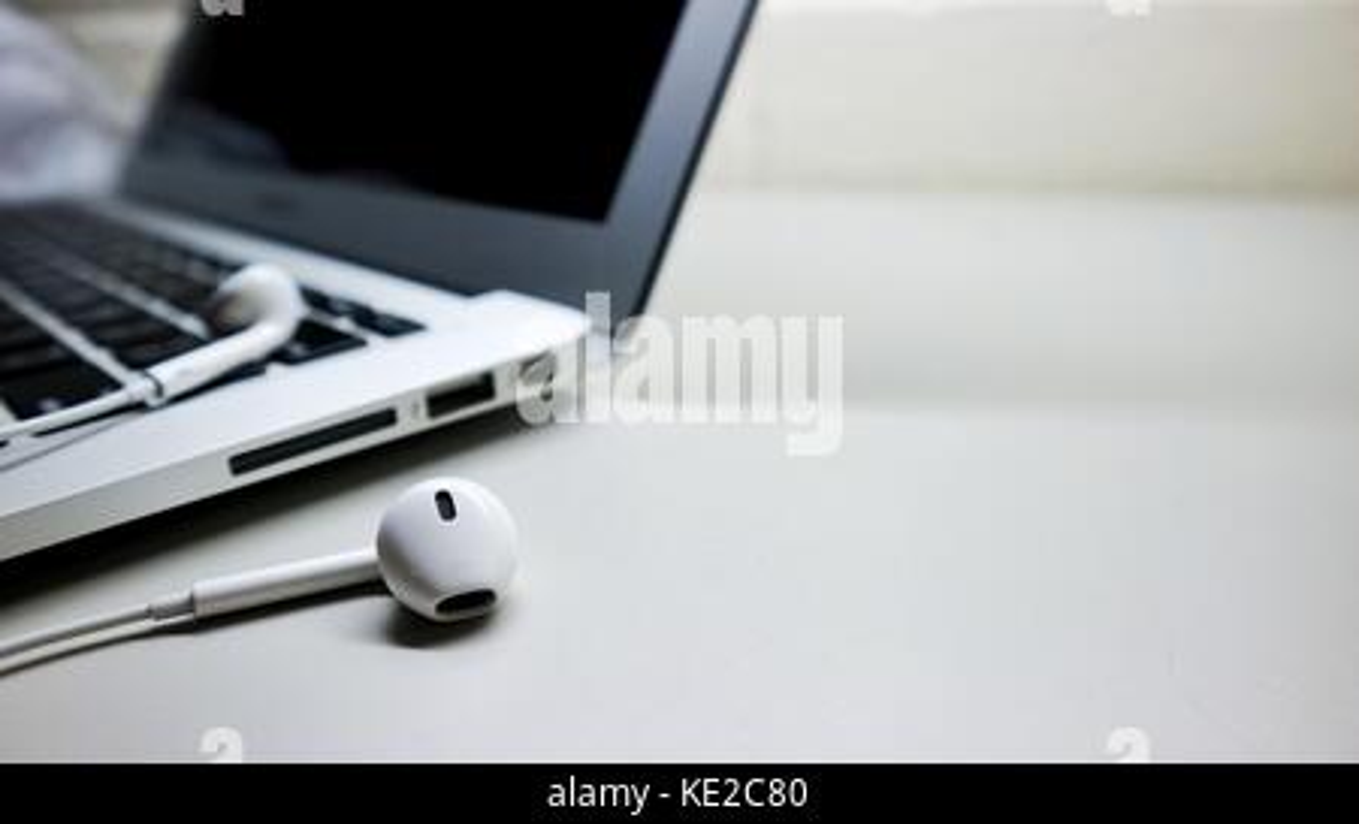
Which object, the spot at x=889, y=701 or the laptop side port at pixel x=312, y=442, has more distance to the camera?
the laptop side port at pixel x=312, y=442
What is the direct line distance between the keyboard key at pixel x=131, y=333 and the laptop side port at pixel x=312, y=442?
6.4 cm
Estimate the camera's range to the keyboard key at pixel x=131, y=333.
26.8 cm
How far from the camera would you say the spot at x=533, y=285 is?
26.2 cm
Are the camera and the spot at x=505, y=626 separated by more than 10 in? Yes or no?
no
